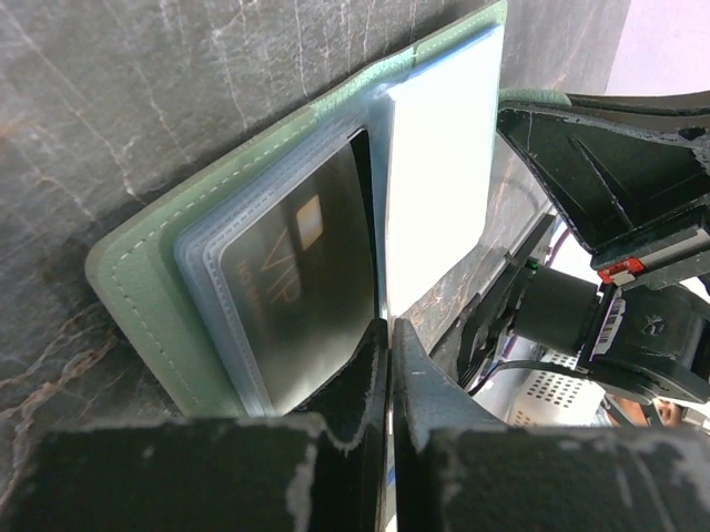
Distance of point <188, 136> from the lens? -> approximately 9.0 cm
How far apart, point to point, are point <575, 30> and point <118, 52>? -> approximately 31.2 cm
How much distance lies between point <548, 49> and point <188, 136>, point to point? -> approximately 24.7 cm
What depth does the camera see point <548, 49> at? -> approximately 26.6 cm
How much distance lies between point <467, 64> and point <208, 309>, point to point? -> approximately 11.3 cm
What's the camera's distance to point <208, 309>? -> approximately 10.1 cm
